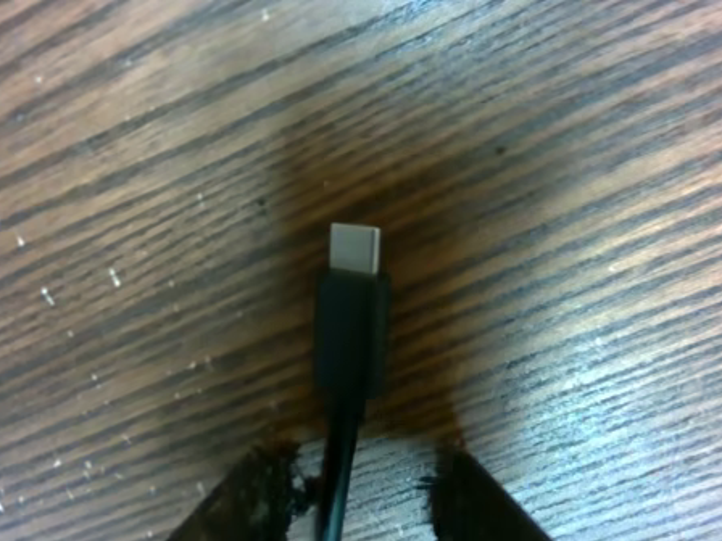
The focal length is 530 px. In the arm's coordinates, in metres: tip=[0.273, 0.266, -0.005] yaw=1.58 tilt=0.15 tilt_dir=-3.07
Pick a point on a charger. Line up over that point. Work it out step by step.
Charger: pixel (350, 329)
Going straight down, the gripper lands at: (370, 471)
Gap right in the image ≈ -0.003 m
Gap up in the image ≈ 0.030 m
Image right, in the arm's axes = (cos(yaw), sin(yaw)) = (cos(1.58), sin(1.58)) = (-0.009, 1.000)
Image up, in the arm's axes = (-sin(yaw), cos(yaw)) = (-1.000, -0.009)
Move = gap right × image right + gap up × image up = -0.003 × (-0.009, 1.000) + 0.030 × (-1.000, -0.009) = (-0.030, -0.003) m
New position = tip + move = (0.273, 0.266) + (-0.030, -0.003) = (0.243, 0.263) m
Distance to move = √((-0.030)² + (-0.003)²) = 0.030 m
Lined up to begin with (within 0.02 m)? 0.030 ≥ 0.02, so no
